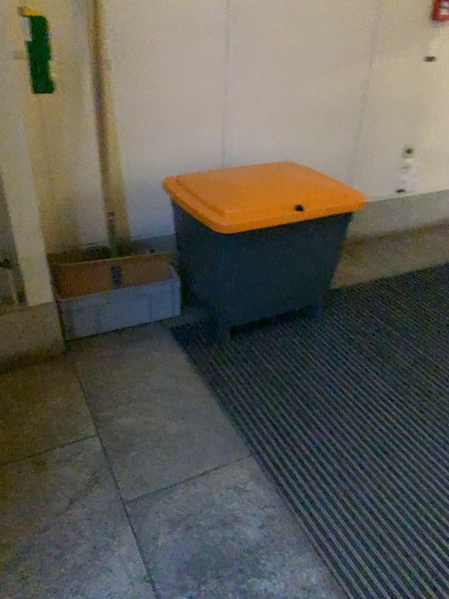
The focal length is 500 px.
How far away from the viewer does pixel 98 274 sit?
2.42 meters

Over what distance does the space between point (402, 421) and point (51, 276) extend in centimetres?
161

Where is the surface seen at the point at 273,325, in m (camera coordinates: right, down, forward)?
(0.26, 0.17, 2.56)

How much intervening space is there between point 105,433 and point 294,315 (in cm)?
116

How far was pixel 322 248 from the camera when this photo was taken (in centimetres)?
233

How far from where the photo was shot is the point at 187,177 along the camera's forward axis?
2441 mm

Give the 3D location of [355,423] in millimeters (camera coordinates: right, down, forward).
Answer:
(531, 525, 1998)

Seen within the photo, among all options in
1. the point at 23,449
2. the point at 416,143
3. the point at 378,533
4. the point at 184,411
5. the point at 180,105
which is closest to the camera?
the point at 378,533

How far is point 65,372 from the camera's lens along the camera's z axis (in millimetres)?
2193

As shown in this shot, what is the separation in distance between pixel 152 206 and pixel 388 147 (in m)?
1.59

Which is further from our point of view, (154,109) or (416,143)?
(416,143)

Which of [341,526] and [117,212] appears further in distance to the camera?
[117,212]

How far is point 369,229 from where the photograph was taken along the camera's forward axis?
11.5 ft

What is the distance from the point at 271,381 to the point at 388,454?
0.57m

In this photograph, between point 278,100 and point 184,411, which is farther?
point 278,100

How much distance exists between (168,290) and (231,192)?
63cm

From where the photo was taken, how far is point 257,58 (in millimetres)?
2521

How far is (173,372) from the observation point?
2234 millimetres

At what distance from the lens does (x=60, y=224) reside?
2.50m

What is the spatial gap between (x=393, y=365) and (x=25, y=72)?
2.08 meters

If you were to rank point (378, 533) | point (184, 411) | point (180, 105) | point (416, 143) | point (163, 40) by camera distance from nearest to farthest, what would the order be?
1. point (378, 533)
2. point (184, 411)
3. point (163, 40)
4. point (180, 105)
5. point (416, 143)

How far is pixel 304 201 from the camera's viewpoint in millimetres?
2162

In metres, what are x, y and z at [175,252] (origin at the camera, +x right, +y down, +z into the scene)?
(-0.26, -0.22, 2.65)
